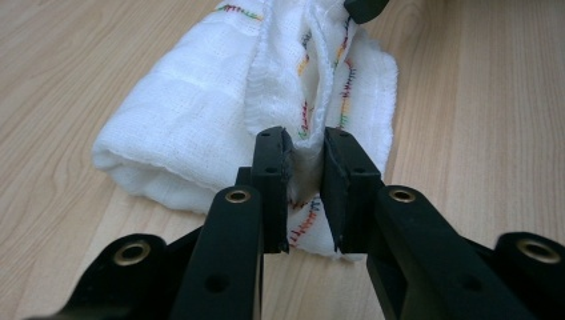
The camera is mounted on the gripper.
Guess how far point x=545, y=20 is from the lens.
About 0.204m from the camera.
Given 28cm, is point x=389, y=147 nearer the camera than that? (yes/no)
Yes
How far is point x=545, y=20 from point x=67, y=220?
Estimated: 0.327m.
